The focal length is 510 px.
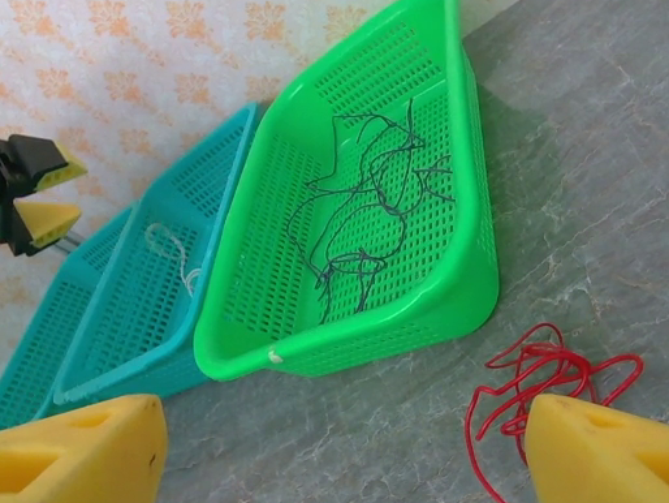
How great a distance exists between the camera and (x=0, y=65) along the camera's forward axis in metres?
0.655

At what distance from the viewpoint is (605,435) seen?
0.074 m

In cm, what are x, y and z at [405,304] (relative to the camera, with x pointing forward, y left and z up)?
(27.7, -3.9, -2.8)

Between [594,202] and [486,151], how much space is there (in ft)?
0.408

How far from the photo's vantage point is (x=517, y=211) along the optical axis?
1.260ft

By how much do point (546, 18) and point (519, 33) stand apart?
0.090 ft

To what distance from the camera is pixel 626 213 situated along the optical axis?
32.1 cm

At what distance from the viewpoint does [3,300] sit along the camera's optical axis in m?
0.813

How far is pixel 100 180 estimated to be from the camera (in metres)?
0.804

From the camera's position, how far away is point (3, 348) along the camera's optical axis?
31.06 inches

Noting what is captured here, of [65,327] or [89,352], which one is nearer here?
[89,352]

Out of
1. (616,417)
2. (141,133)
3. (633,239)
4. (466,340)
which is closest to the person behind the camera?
(616,417)

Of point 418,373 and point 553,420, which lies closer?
point 553,420

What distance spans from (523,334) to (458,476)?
0.316ft

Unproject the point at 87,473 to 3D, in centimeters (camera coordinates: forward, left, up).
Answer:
(7.0, 3.3, -3.0)

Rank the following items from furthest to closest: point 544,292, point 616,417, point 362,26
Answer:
point 362,26, point 544,292, point 616,417

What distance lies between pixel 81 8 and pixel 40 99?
0.168m

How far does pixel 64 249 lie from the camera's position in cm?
90.8

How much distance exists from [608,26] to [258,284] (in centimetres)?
38.1

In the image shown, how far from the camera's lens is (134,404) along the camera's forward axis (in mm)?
86

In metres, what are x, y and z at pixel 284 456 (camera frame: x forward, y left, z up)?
(0.424, 0.041, -0.167)

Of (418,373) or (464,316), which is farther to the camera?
(418,373)

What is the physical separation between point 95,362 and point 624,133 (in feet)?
1.923
